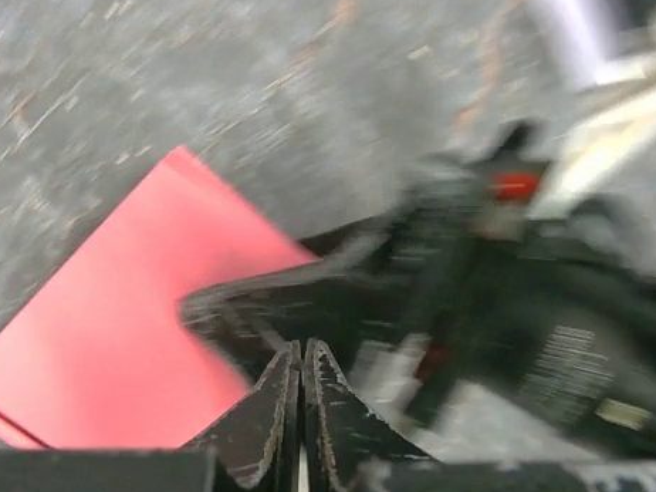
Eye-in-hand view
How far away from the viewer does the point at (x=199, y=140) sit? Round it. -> 27 centimeters.
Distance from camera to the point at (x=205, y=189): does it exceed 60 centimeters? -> No.
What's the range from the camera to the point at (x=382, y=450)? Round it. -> 8 centimeters.
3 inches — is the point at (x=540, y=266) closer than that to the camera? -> No.
